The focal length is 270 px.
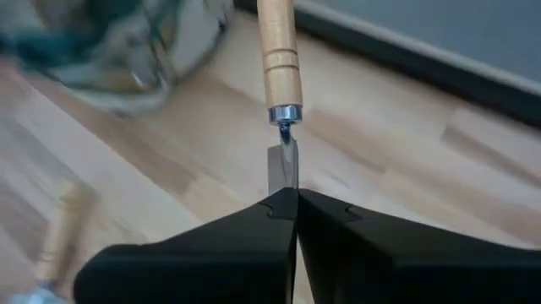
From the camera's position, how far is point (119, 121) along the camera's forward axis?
0.313 m

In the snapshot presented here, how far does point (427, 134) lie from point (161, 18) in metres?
0.248

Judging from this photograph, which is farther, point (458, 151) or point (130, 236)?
point (130, 236)

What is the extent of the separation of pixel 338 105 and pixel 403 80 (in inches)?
2.70

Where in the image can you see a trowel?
(281,58)

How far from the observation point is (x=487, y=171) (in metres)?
0.228

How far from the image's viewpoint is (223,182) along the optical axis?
0.265m

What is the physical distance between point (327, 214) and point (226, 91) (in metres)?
0.254

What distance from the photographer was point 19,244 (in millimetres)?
279

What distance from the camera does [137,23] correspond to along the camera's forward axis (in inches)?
8.06

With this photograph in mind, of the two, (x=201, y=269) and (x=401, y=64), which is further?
(x=401, y=64)

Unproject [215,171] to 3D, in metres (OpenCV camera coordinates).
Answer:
(-0.054, 0.017, 0.271)

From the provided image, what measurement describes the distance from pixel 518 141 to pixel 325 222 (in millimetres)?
256

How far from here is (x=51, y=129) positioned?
1.069ft

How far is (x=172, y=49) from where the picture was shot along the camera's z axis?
9.56 inches

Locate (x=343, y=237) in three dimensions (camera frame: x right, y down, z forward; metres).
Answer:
(0.016, 0.019, 0.060)

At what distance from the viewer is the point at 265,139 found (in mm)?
273

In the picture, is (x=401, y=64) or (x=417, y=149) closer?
(x=417, y=149)
